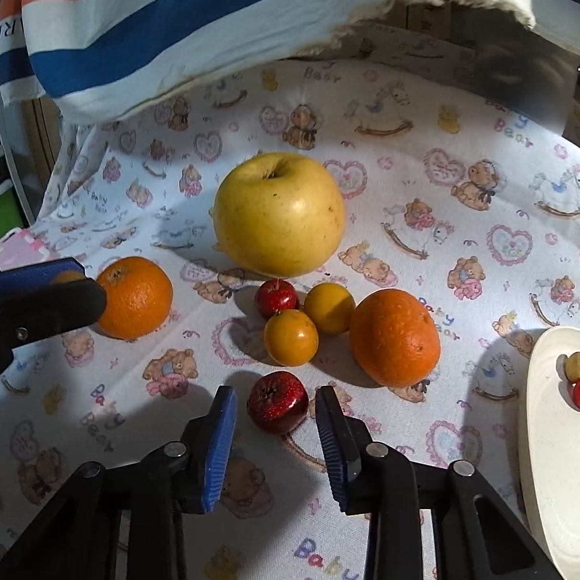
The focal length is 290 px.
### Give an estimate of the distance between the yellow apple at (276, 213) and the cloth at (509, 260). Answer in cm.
~17 cm

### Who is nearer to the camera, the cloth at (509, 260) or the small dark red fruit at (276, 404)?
The small dark red fruit is the nearer one.

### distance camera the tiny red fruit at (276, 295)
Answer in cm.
Roughly 16 cm.

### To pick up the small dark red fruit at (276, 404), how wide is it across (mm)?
It's about 26 mm across.

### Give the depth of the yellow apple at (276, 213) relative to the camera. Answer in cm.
Looks like 15 cm.

